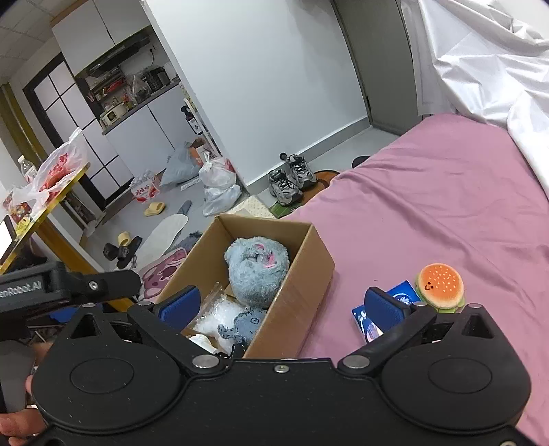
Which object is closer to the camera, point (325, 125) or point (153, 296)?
point (153, 296)

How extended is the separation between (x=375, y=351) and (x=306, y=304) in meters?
0.185

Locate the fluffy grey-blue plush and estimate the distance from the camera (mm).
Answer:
(257, 270), 274 mm

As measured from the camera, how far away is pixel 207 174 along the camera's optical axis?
1.240 m

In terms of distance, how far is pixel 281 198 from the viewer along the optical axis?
1.157 m

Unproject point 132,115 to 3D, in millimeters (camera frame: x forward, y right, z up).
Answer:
(1759, -1271, 947)

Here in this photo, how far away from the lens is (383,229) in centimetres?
31.9

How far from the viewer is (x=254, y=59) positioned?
101.2 centimetres

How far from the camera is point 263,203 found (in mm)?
1256

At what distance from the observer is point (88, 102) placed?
179.1 cm

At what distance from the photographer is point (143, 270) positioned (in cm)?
108.3

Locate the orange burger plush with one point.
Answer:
(439,286)

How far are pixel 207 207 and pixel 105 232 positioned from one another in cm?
137.8

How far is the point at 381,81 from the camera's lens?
1136mm

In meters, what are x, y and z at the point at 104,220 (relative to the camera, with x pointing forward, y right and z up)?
(2.180, -1.825, 0.059)

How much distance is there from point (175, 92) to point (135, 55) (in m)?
0.766

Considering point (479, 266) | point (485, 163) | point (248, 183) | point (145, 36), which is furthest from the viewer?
point (145, 36)

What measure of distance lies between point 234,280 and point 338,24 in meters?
1.435

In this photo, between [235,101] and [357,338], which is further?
[235,101]
